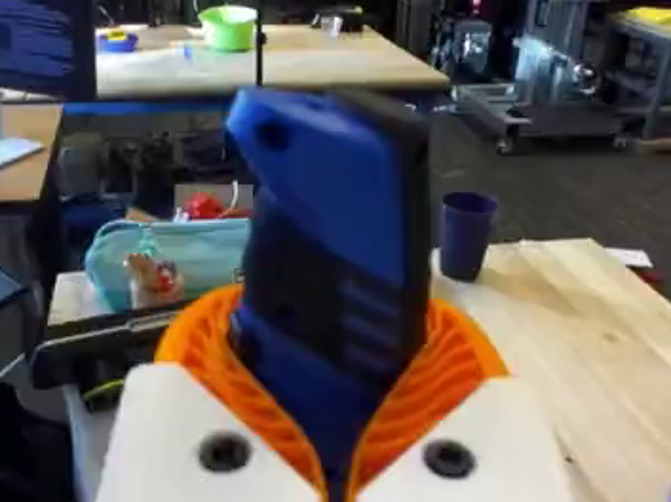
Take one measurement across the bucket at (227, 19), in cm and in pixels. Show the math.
Real size ≈ 18.3 cm
Opposite edges: (204, 28), (253, 28)
Apparent size = 253 - 204 = 49 px
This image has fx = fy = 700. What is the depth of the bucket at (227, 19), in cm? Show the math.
Depth = focal length × real size / apparent size = 700 × 18.3 / 49 = 261.4 cm
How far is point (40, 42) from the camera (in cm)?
135.5
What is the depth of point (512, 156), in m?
4.067
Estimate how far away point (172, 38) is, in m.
2.780
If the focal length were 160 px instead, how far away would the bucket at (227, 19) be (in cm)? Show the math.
Depth = focal length × real size / apparent size = 160 × 18.3 / 49 = 59.8 cm
